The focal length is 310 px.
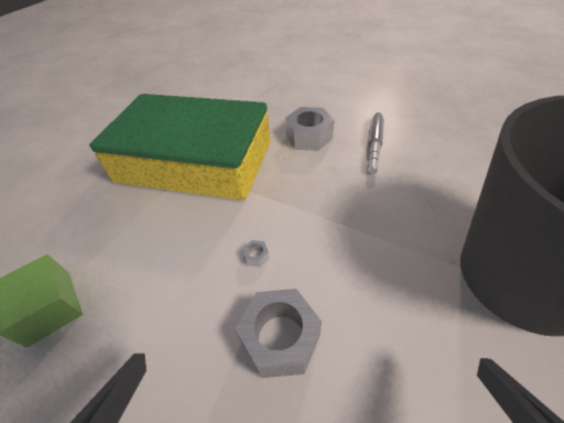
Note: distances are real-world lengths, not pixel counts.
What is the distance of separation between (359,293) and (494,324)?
0.201 feet

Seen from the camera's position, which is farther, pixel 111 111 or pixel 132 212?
pixel 111 111

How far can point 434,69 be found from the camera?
30.4cm

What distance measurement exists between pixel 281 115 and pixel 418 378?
21.5 centimetres

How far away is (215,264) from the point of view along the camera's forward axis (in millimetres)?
172

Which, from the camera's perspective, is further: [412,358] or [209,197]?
[209,197]

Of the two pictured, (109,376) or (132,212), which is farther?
(132,212)

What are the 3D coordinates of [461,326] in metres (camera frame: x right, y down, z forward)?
(0.083, 0.053, 0.143)

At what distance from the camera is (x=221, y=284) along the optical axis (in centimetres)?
16.4

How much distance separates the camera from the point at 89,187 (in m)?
0.22

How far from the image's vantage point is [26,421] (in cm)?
12.8

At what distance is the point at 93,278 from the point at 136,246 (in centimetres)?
2.7

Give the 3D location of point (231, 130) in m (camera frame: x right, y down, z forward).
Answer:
(-0.032, -0.052, 0.197)

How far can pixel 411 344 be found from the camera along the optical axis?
0.14 meters

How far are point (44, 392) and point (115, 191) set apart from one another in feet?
0.41

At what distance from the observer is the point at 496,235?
0.394 feet

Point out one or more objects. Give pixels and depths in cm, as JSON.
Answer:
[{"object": "block", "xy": [36, 301], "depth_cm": 14.3}, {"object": "nut", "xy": [272, 310], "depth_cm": 14.3}, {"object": "sponge", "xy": [186, 144], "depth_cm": 19.0}, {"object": "plug", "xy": [376, 141], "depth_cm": 22.3}]

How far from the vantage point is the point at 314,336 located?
127 millimetres
